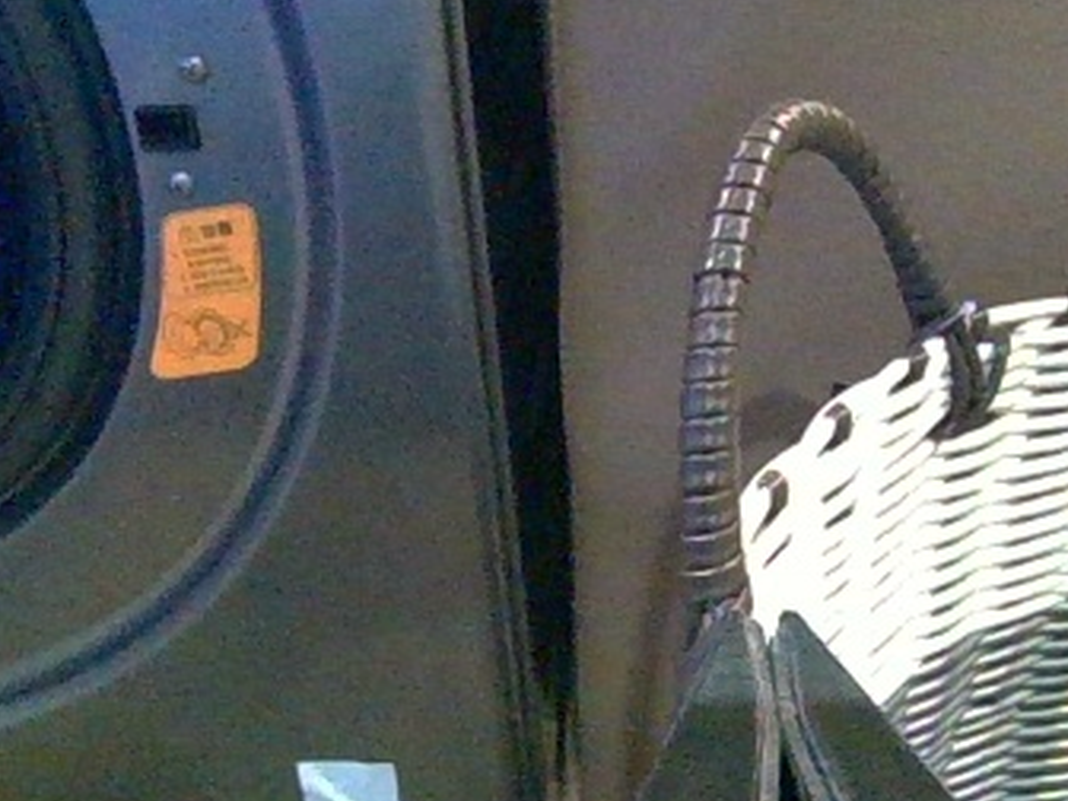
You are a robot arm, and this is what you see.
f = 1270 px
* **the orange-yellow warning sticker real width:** 32 mm
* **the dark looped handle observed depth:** 270 mm
